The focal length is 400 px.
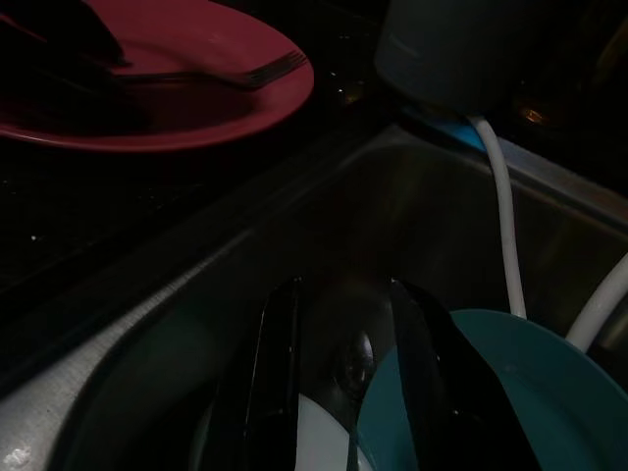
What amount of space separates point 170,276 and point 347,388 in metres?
0.207

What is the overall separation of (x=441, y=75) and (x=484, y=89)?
0.040 meters

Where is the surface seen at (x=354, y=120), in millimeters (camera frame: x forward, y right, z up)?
(296, 31, 81)

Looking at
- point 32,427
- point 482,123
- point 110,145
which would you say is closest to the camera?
point 32,427

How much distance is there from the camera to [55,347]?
13.7cm

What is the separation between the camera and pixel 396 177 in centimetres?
32.3

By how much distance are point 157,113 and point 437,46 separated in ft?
0.653

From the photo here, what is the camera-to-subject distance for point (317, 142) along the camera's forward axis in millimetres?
262

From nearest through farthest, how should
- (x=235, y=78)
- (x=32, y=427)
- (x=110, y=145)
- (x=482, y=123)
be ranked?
(x=32, y=427)
(x=110, y=145)
(x=235, y=78)
(x=482, y=123)

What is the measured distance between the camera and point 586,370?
19.5cm

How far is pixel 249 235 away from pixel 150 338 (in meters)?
0.072

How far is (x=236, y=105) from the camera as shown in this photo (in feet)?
0.773

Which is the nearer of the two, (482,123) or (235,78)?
(235,78)

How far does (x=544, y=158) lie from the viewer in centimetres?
32.2

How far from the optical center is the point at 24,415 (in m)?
0.123

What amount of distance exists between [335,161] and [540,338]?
0.166 metres

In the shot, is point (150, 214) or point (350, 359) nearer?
point (150, 214)

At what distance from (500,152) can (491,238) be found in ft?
0.242

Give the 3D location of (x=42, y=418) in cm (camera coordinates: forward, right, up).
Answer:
(12.4, -8.6, -6.0)

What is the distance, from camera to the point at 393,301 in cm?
10.5

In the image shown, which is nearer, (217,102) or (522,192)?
(217,102)

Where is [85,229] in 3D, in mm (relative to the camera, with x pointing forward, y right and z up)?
(149, -87, -1)

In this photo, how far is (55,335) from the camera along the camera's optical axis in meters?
0.137
